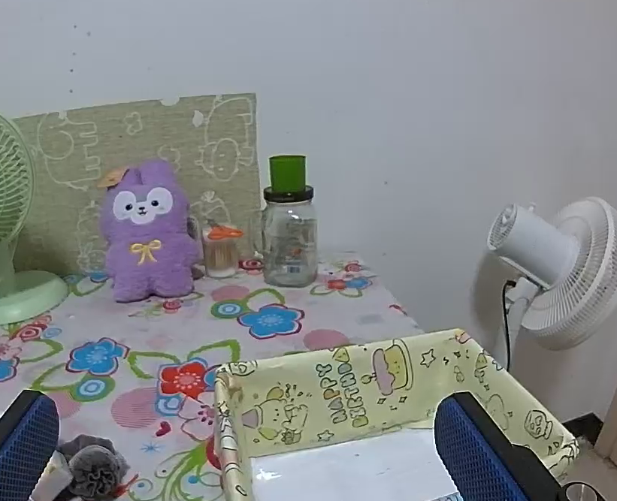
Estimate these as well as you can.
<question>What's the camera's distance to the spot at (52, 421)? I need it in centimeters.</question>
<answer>Somewhere near 9.3 centimeters.</answer>
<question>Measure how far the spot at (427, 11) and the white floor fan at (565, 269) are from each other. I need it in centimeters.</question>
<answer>Somewhere around 50.6 centimeters.</answer>
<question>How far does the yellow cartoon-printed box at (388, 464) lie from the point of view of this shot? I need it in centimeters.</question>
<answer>The camera is 32.5 centimeters from the yellow cartoon-printed box at (388, 464).</answer>
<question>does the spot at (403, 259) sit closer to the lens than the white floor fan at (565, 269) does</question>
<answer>no</answer>
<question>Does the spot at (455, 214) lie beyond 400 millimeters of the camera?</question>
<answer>yes</answer>
